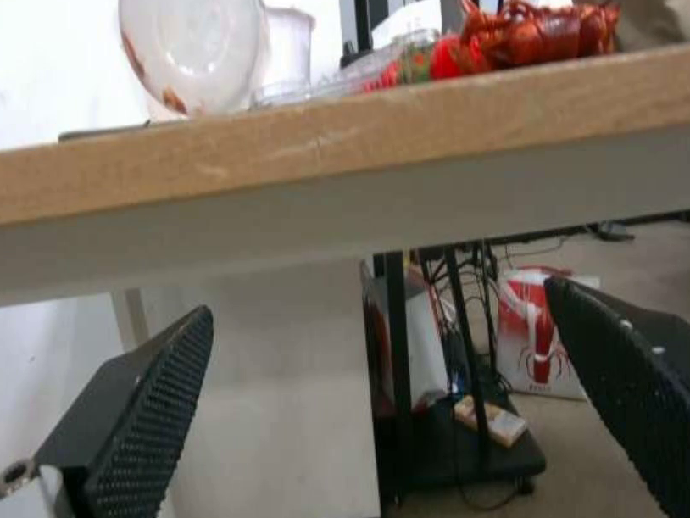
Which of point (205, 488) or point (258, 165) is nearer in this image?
point (258, 165)

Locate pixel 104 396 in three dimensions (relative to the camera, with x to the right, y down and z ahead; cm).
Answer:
(-5.0, 2.2, 8.5)

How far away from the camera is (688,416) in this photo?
0.07 meters

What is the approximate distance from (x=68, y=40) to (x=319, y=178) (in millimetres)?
844

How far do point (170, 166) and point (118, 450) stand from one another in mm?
96

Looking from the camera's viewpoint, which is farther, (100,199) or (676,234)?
(676,234)

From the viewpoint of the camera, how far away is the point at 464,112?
150 mm

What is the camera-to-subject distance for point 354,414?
2.972 feet

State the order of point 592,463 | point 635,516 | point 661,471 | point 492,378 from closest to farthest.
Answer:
point 661,471, point 635,516, point 592,463, point 492,378

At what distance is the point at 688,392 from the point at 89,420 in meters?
0.11

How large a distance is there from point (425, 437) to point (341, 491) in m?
0.30

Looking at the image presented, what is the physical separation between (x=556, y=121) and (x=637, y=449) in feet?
0.31

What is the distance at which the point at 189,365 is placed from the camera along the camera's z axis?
107mm

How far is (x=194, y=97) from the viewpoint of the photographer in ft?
0.57

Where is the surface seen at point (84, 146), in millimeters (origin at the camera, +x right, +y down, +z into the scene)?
(-96, -31, 152)

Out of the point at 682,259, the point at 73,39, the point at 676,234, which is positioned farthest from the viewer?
the point at 676,234

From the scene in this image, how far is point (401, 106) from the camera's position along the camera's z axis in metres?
0.15

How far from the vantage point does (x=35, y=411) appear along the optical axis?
89.0cm

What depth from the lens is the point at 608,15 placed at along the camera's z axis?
0.24m

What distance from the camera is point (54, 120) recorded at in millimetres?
792

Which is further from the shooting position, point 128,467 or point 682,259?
point 682,259

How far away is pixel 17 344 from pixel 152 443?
39.94 inches

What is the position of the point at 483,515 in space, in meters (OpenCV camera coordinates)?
(0.339, 0.467, 0.991)
